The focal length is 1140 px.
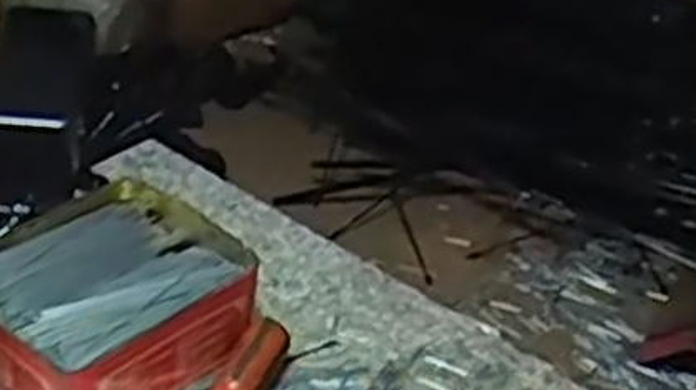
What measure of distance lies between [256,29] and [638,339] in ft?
1.365

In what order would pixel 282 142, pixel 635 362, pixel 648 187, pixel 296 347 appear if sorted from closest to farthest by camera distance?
pixel 296 347 < pixel 635 362 < pixel 648 187 < pixel 282 142

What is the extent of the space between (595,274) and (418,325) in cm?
15.0

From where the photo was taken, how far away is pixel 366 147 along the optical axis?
2.589 ft

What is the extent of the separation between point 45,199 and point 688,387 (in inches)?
13.97

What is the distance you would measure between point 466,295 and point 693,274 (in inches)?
5.19

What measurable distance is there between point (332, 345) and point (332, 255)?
0.232 ft

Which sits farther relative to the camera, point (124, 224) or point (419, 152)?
point (419, 152)

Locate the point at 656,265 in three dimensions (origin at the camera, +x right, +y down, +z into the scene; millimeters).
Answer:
(181, 43, 698)

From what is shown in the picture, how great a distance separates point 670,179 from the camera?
71.8 cm

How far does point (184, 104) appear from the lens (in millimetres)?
790

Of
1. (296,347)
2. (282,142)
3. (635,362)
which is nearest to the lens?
(296,347)

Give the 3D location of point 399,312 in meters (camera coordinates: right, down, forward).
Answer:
(0.027, 0.061, 0.598)

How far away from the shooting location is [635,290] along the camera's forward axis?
26.78 inches

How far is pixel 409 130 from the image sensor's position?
2.501 feet

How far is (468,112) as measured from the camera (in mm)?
752

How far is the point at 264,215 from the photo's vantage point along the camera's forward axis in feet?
2.162

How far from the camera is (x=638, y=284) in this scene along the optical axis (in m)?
0.685

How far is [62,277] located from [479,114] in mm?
330

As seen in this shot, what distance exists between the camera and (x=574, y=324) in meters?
0.649

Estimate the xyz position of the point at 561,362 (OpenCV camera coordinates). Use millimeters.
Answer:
(112, 89, 613)

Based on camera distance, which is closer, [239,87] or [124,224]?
[124,224]
